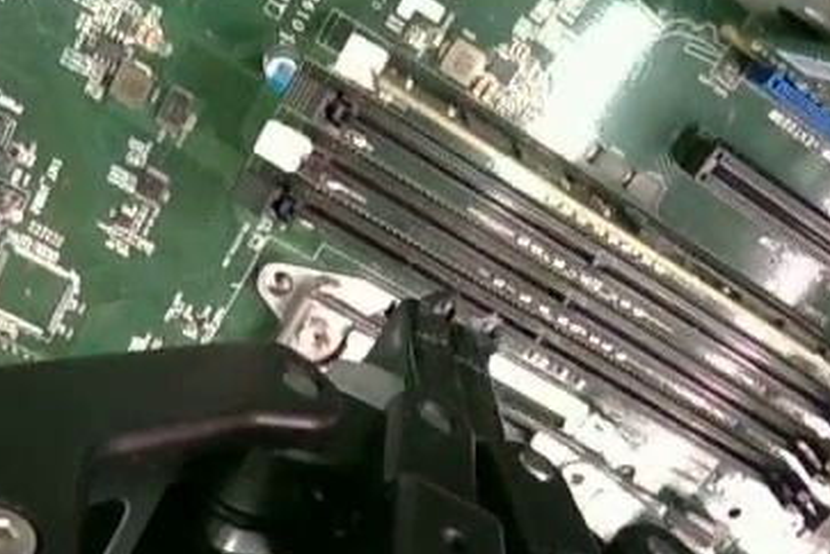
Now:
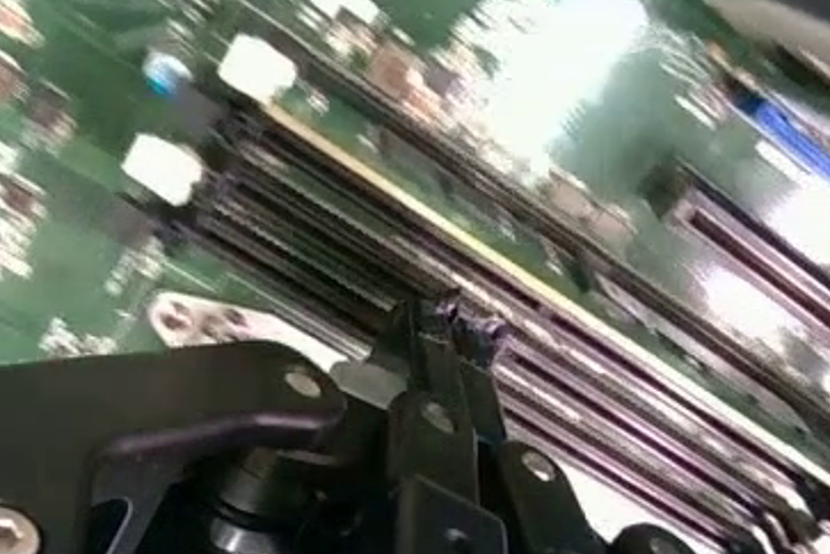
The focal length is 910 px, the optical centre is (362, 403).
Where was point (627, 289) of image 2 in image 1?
[666, 238]
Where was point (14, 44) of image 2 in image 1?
[151, 57]
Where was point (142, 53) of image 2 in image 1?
[256, 59]
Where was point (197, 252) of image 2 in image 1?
[300, 225]
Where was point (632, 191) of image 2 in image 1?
[664, 156]
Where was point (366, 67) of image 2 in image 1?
[441, 61]
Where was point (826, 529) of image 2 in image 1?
out of view
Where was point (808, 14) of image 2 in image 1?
out of view
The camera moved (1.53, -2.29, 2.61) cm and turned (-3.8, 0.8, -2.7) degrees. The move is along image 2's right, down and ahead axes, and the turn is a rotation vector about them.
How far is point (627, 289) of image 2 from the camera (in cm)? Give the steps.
Match in image 1: (666, 238)
Lens distortion: small
With the camera's turn undone = (666, 238) rotated by (3.8, -0.8, 2.7) degrees = (665, 190)
Shift in y = 190 - 289 = -99 px
Pixels from centre = 190 - 403 = -213 px
Depth = (focal length * move down - pixels from centre * move ahead) / shift = (910 * (-2.29) - (-213) * 2.61) / (-99) = (-2083.9 - (-555.93)) / (-99) = -1527.97 / (-99) = 15.4 cm
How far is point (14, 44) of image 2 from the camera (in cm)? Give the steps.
Match in image 1: (151, 57)
Lens distortion: small
With the camera's turn undone = (151, 57) rotated by (3.8, -0.8, 2.7) degrees = (150, -26)
Shift in x = 150 - 14 = 136 px
Pixels from centre = 150 - 362 = -212 px
Depth = (focal length * move right - pixels from centre * move ahead) / shift = (910 * 1.53 - (-212) * 2.61) / 136 = (1392.3 - (-553.32)) / 136 = 1945.62 / 136 = 14.3 cm
